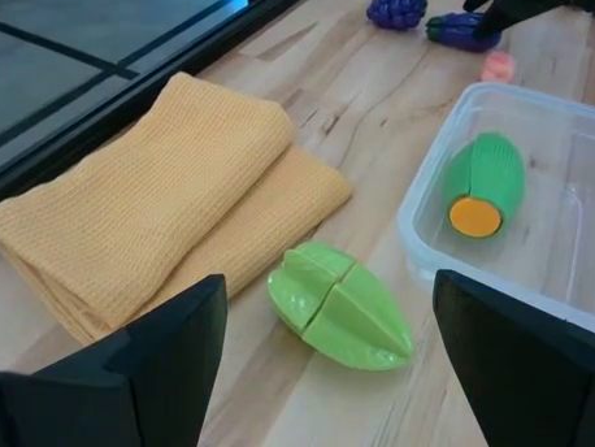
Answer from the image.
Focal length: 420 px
In the wrist view, how should the gripper be shifted to sit in line with the light green vegetable at (x=344, y=308) in cm?
=> right 1.6cm, down 5.4cm
Tell me how far into the scene the light green vegetable at (x=344, y=308) sits, measured from the camera. Answer in cm.
=> 20.1cm
